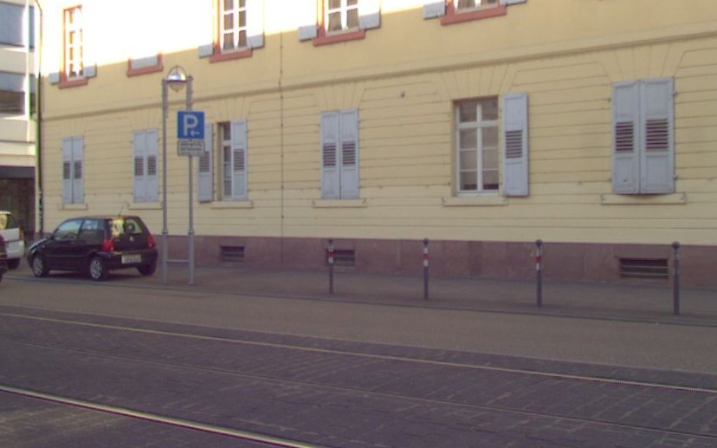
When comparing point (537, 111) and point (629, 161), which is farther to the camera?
point (537, 111)

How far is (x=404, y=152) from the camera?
62.6 ft

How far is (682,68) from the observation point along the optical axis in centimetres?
1559

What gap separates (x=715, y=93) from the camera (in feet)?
50.2

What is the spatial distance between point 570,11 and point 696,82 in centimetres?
274

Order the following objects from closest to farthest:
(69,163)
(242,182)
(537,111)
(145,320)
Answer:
(145,320) < (537,111) < (242,182) < (69,163)

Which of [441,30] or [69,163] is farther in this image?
[69,163]

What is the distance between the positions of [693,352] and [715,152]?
7.19 m

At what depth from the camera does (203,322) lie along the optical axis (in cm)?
1197

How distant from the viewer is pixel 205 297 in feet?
52.2

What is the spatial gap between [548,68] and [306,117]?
6.16m

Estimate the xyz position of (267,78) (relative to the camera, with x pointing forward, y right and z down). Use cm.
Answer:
(2149, -231, -355)

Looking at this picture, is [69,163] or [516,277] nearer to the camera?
[516,277]

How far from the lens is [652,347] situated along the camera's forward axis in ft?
31.1

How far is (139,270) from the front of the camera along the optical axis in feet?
66.5

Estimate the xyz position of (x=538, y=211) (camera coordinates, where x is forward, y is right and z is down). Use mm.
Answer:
(17274, 3511, -255)

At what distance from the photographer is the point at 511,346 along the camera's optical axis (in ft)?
31.8

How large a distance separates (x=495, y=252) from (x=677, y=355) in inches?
356

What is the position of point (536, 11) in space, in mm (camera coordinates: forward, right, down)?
(17196, 3496, -4081)

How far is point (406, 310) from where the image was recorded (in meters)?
13.4

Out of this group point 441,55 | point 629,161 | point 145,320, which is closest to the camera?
point 145,320

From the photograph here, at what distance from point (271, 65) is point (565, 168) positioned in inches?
319

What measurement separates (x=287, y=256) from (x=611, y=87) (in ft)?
28.4
